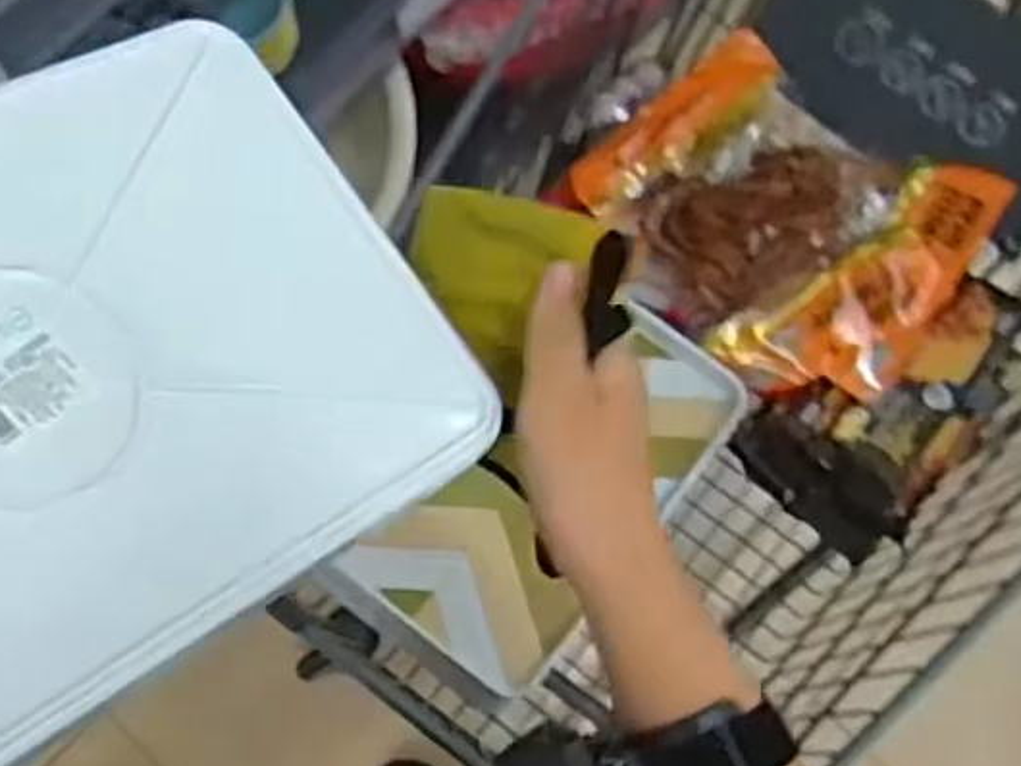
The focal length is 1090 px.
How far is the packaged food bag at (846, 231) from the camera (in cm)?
84.1
